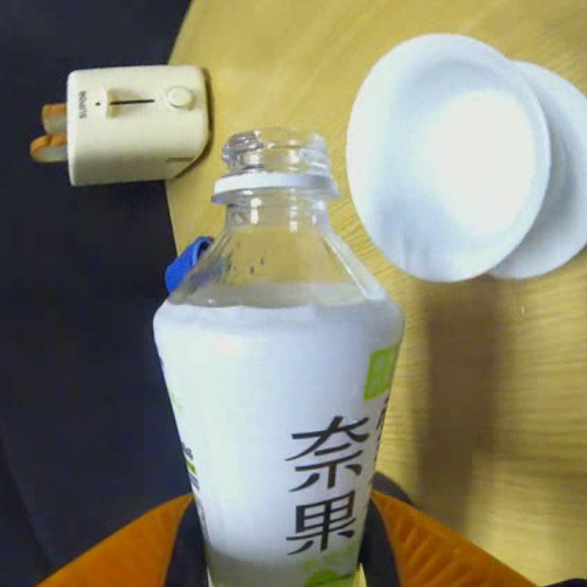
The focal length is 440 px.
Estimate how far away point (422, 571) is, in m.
0.09
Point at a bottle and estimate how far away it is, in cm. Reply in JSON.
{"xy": [278, 320], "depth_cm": 7.7}
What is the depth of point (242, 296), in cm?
8.3
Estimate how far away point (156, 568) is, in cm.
8.9
